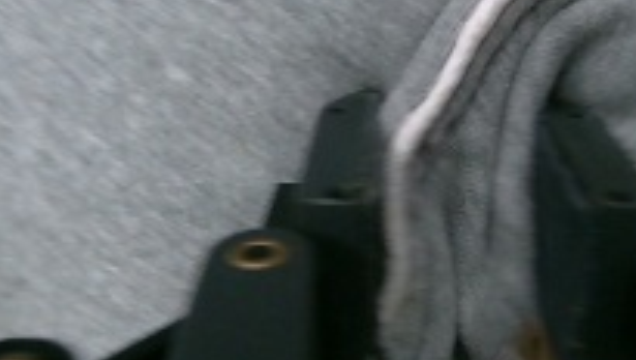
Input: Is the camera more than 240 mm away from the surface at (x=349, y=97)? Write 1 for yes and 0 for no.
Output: 0
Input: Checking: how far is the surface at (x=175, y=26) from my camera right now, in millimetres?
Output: I'd estimate 103 mm.
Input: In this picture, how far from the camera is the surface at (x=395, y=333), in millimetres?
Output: It's about 81 mm away.
